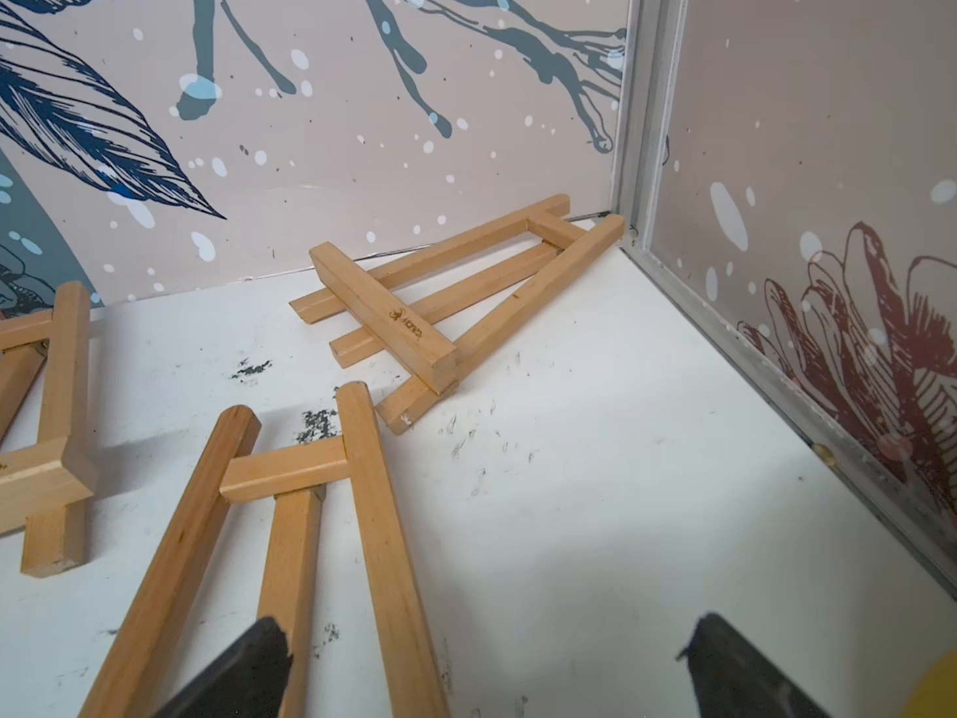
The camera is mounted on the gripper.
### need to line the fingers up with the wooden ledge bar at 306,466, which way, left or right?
The wooden ledge bar at 306,466? left.

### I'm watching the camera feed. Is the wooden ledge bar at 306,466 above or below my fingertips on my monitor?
In the shot, the wooden ledge bar at 306,466 is above the fingertips.

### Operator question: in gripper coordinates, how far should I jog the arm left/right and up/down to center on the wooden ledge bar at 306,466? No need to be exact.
Move the gripper 0.10 m left and 0.05 m down.

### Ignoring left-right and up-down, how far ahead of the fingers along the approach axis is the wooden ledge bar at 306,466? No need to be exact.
0.12 m or so.

